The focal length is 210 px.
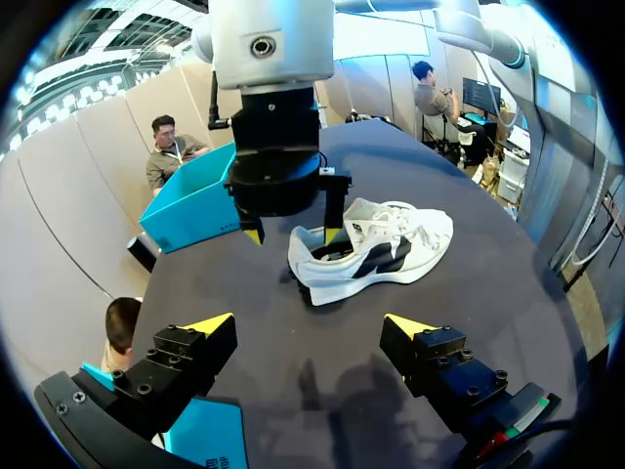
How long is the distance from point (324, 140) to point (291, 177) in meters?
0.805

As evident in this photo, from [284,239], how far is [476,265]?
1.280 feet

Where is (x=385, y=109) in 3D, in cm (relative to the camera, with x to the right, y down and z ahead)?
(81.9, -141.9, 183.4)

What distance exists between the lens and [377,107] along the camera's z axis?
6.011 ft

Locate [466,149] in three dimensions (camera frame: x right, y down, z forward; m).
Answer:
(1.693, -0.973, 1.611)

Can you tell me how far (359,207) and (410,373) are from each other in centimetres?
25.1

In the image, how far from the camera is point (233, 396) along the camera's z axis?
0.230 meters

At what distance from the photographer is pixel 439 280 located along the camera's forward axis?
28.7cm

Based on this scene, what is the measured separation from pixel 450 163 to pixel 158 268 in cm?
95.3

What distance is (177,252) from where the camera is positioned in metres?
0.515

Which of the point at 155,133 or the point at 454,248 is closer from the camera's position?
the point at 454,248

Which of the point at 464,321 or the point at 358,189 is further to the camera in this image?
the point at 358,189

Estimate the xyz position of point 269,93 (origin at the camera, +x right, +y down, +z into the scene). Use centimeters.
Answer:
(-3.0, -10.6, 12.1)

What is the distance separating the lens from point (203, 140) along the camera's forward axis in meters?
2.174

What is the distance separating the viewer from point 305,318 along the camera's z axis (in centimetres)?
30.7

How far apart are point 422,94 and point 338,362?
217.3 cm

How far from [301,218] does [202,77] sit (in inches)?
99.82

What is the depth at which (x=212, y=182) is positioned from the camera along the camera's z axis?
0.771m

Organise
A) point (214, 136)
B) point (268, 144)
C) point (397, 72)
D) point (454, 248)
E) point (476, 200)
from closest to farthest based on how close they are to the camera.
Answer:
point (268, 144)
point (454, 248)
point (476, 200)
point (397, 72)
point (214, 136)

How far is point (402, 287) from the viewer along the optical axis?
30.0 cm

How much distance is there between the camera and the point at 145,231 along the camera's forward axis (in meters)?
0.451

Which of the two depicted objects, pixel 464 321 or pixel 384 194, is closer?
pixel 464 321

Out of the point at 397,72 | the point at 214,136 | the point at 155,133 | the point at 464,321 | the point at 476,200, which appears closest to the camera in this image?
the point at 464,321
